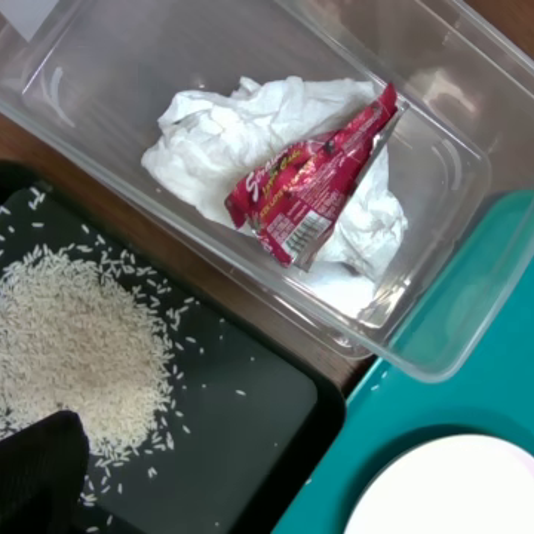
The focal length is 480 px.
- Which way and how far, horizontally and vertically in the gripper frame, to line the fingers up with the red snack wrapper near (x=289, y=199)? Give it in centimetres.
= 1.8 to the left and 2.1 down
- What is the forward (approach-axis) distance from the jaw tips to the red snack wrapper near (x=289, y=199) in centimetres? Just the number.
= 21.6
